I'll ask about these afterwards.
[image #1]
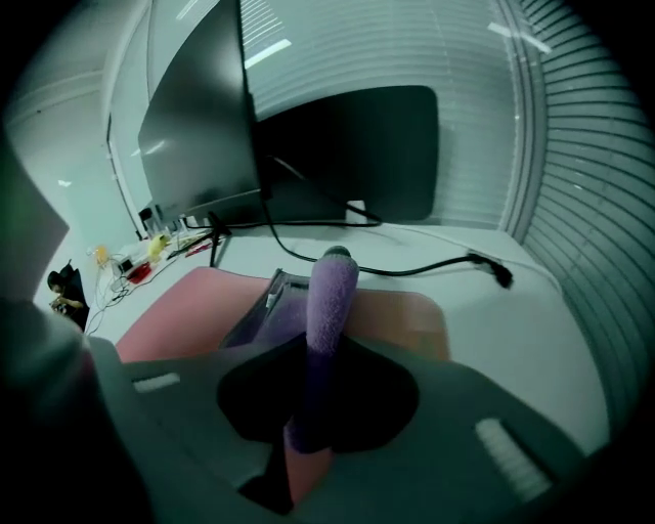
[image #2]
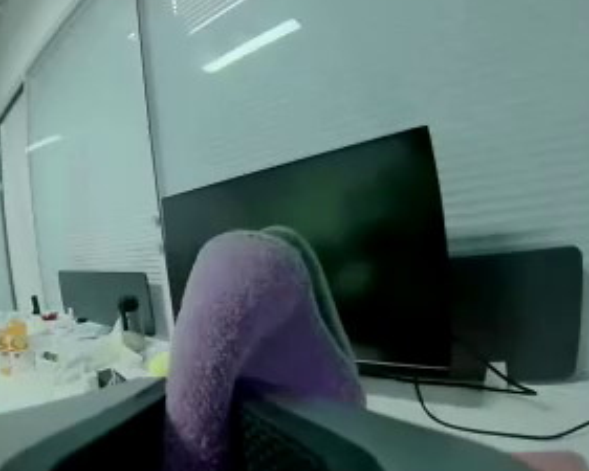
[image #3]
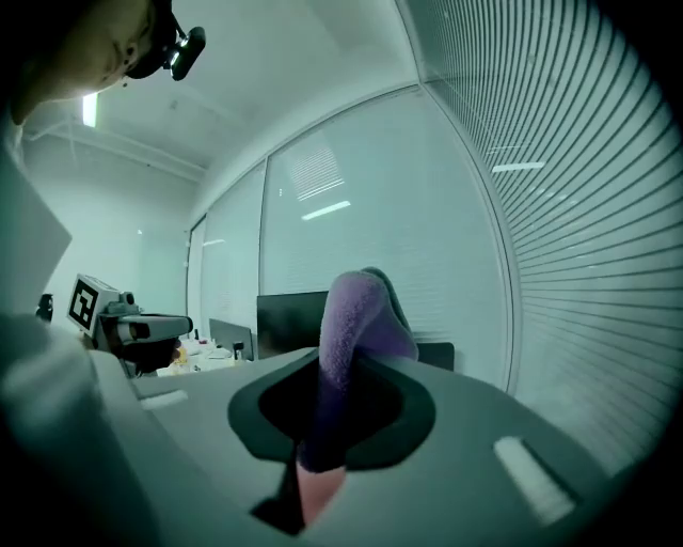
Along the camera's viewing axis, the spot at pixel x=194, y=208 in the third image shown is 2.270 m out.
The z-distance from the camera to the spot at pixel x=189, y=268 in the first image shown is 0.309 m.
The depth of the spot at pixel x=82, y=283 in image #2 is 1.290 m.
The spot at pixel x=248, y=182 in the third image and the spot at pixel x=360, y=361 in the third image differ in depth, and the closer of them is the spot at pixel x=360, y=361 in the third image.
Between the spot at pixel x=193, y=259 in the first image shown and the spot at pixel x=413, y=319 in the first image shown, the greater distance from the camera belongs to the spot at pixel x=193, y=259 in the first image shown.
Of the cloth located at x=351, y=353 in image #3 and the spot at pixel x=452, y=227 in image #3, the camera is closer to the cloth located at x=351, y=353 in image #3.
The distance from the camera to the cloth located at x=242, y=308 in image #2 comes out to 0.090 m.
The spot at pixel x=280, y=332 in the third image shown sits 0.690 m from the camera.
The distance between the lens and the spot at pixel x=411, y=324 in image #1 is 0.136 m.
